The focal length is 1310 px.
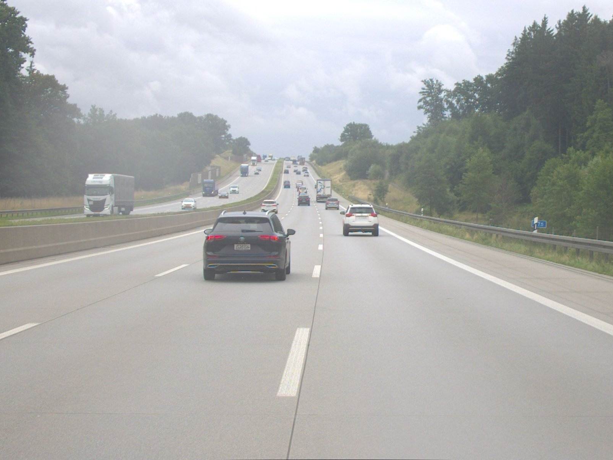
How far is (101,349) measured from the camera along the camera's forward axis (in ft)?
46.3

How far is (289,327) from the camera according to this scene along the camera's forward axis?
16767 millimetres

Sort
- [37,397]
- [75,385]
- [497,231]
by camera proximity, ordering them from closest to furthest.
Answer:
[37,397] → [75,385] → [497,231]

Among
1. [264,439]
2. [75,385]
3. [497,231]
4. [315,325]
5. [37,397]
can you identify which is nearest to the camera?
[264,439]

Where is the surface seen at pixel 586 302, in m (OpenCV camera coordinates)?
(4.64, 1.19, 21.68)

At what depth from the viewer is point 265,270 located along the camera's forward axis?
81.5ft

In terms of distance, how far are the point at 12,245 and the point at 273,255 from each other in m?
12.7

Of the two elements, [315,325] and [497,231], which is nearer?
[315,325]

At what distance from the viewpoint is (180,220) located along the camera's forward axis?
238 ft

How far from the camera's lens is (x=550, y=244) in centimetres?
4521

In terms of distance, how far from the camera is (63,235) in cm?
4184

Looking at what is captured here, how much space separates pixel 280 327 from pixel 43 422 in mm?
7556

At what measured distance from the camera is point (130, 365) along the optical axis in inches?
502

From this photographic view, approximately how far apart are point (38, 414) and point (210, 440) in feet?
5.53

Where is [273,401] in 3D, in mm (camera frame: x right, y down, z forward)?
(-262, 1354, 10422)

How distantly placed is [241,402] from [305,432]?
1449 mm

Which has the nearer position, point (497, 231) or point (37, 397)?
point (37, 397)

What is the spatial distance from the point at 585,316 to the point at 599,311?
0.95 m

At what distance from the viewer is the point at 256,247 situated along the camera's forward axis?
2467 centimetres

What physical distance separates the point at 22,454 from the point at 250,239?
16.7 meters

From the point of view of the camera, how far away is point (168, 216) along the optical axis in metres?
67.9

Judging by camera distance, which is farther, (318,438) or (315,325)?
(315,325)

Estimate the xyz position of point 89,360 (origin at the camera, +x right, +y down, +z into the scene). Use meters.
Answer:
(-2.16, 1.29, 13.12)
